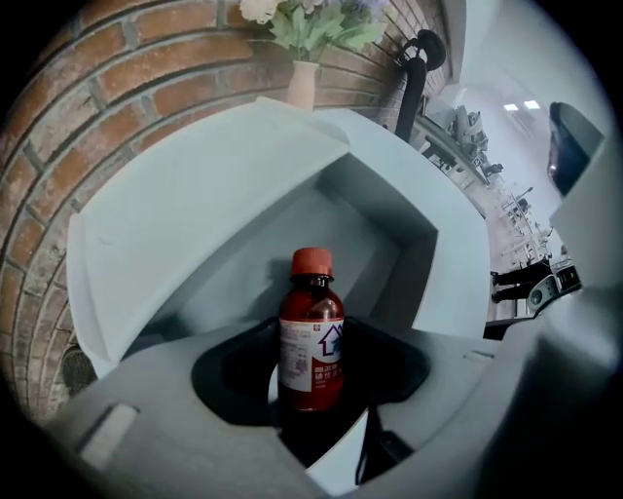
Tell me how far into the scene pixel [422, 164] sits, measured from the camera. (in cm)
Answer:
Approx. 30.5 cm.
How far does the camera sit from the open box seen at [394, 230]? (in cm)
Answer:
Approx. 15.8 cm.
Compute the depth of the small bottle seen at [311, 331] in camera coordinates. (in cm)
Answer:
Approx. 7.8 cm.
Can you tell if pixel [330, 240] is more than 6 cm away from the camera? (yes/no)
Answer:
Yes.
